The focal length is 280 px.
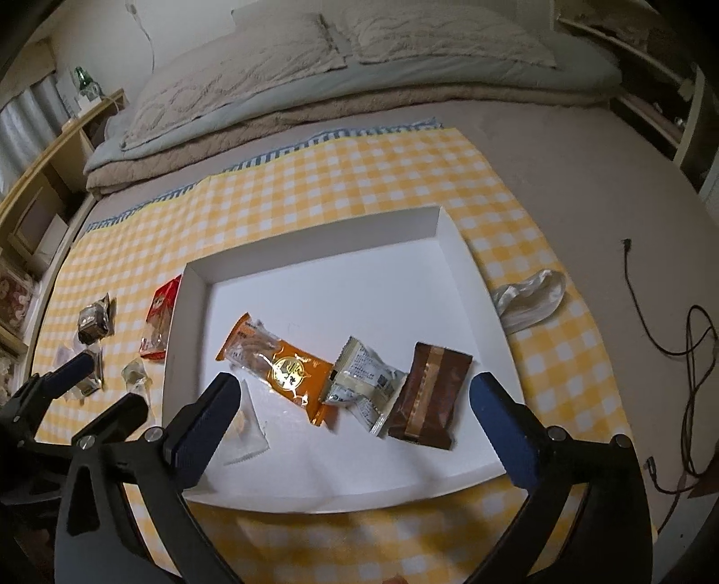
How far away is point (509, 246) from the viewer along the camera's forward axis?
300 mm

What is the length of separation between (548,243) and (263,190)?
0.442 metres

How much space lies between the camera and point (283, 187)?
0.413 metres

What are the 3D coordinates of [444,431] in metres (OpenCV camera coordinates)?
(0.077, 0.114, 0.203)

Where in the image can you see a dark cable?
(687,352)

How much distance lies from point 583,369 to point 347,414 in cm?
25.3

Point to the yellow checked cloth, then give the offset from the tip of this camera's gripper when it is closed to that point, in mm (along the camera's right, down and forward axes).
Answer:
[315, 180], offset (-61, -221, 280)

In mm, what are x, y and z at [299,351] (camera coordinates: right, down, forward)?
(-48, 50, 242)

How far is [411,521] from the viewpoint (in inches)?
6.90

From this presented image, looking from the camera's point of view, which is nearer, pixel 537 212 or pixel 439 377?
pixel 439 377

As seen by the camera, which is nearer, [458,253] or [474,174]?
[458,253]

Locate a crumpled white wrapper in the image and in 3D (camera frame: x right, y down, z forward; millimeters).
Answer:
(530, 299), at (186, 3, 245)

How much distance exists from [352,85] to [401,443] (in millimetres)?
739

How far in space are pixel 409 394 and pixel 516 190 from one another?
0.361m

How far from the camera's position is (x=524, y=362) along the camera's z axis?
22.8cm

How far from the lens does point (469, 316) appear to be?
0.858ft

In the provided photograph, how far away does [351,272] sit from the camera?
12.32 inches

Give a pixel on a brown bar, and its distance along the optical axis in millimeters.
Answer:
(429,395), 218 millimeters

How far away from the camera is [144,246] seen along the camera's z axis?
41.1 centimetres

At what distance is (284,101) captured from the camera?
21.80 inches

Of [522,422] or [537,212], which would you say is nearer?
[522,422]

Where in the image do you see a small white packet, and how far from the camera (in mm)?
(360, 382), 222 mm

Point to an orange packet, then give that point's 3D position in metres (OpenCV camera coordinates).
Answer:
(288, 366), at (-0.057, 0.063, 0.235)
